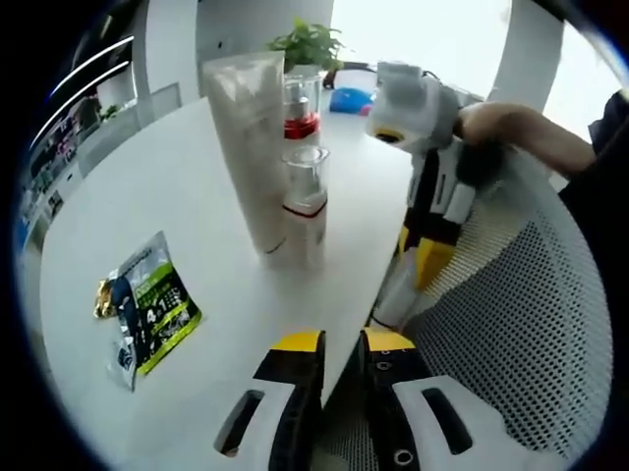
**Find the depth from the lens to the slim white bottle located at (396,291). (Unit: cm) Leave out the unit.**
19.0

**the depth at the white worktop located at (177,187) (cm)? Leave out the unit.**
27.3

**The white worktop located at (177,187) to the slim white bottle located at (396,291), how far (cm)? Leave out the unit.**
36.8

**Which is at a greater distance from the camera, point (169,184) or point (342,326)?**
point (169,184)

